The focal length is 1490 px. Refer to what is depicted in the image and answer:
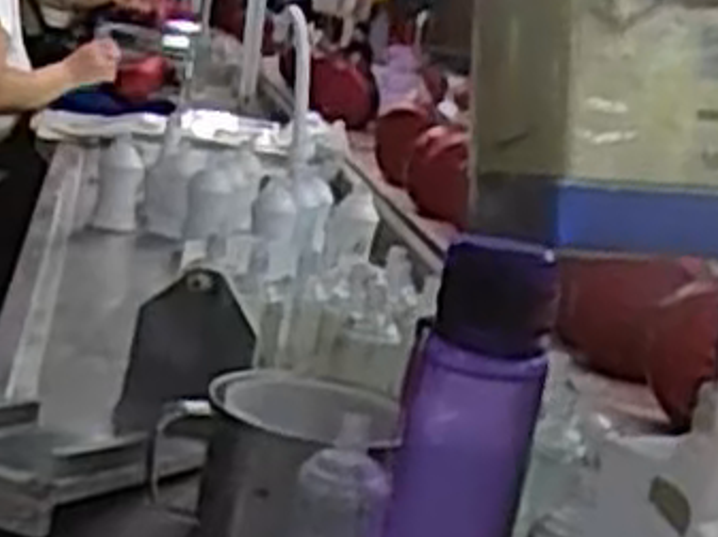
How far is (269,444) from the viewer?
34.72 inches

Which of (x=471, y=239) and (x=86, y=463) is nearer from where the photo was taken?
(x=471, y=239)

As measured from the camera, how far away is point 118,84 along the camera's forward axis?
269.8 centimetres

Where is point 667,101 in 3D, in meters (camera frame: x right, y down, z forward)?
(0.131, -0.071, 0.624)

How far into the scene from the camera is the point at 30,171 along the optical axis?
2.648 m

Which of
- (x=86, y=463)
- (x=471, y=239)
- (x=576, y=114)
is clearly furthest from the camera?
(x=86, y=463)

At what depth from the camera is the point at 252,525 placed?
899 millimetres

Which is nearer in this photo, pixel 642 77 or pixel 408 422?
pixel 642 77

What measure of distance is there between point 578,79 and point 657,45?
37 millimetres

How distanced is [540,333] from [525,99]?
0.194 meters

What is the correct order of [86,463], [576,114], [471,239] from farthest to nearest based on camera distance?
1. [86,463]
2. [471,239]
3. [576,114]

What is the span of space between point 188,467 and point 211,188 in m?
0.781

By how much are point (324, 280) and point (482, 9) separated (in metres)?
0.631

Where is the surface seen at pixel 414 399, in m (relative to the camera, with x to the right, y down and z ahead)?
(0.032, 0.075, 0.861)

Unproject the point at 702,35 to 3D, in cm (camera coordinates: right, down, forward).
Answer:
(14.3, -9.7, 61.4)

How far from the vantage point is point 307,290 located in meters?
1.275

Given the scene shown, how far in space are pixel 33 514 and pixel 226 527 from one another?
0.117 meters

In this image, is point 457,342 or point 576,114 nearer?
point 576,114

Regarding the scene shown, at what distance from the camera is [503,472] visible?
0.864 m

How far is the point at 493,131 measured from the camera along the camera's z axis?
0.680m

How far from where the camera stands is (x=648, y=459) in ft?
2.239

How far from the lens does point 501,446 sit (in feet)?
2.806

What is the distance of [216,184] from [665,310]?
2.263 ft
